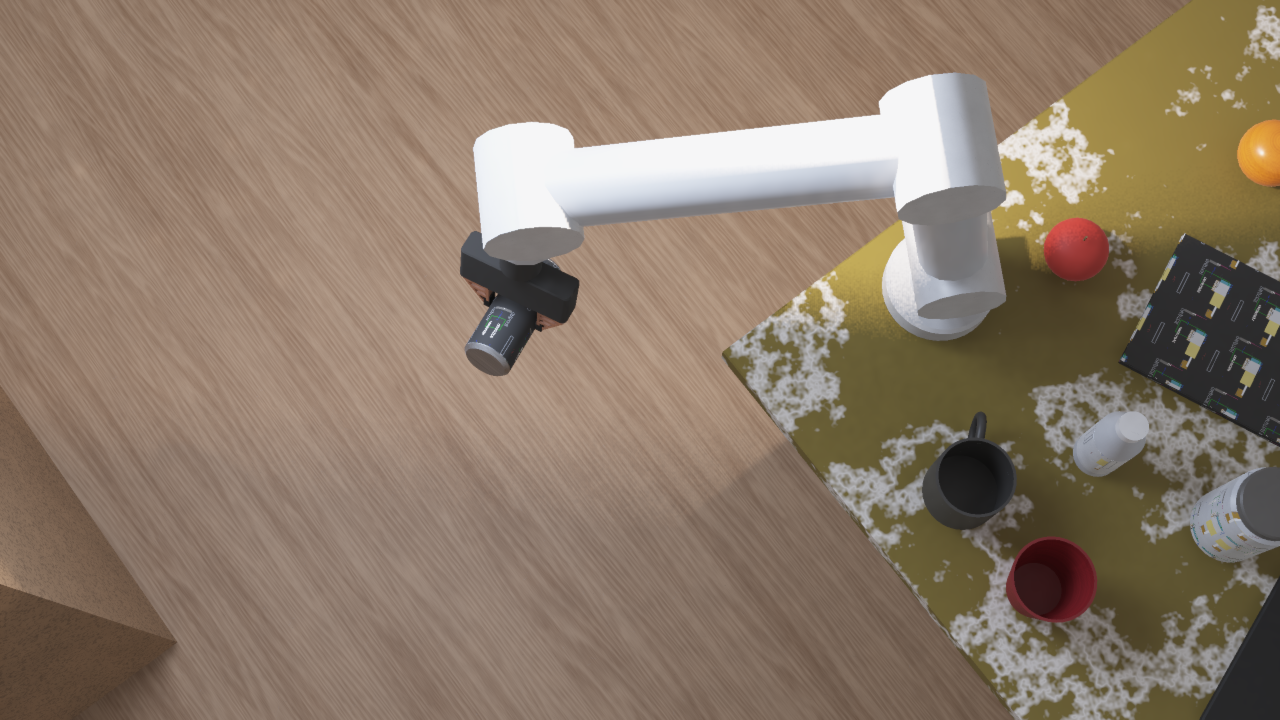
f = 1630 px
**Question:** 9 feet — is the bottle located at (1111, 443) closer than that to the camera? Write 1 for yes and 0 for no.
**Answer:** 1

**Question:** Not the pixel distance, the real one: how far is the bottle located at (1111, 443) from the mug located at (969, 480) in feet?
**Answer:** 0.5 feet

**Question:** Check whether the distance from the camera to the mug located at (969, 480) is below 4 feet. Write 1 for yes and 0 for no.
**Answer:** 0

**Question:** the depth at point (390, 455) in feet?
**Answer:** 8.0 feet

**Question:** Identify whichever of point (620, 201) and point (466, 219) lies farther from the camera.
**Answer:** point (466, 219)

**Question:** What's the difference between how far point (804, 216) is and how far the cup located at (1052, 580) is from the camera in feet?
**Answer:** 2.7 feet

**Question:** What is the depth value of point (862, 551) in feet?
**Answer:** 7.9 feet

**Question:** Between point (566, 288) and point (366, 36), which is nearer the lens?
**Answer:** point (566, 288)

